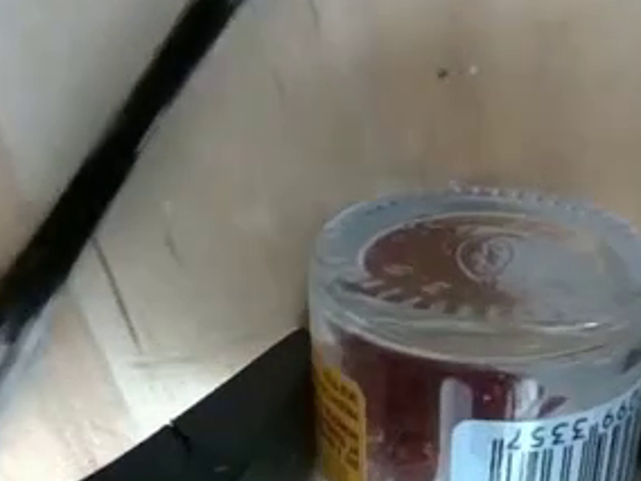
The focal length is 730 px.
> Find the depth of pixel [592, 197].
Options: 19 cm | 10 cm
10 cm
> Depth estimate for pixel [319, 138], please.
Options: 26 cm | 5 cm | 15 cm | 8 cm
8 cm
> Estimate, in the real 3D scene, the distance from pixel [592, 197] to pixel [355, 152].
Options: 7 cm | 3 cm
3 cm
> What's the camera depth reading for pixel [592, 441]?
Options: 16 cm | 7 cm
7 cm
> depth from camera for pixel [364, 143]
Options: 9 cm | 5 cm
9 cm
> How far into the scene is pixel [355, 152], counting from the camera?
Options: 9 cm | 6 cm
9 cm
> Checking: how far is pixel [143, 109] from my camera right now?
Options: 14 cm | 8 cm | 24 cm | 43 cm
8 cm
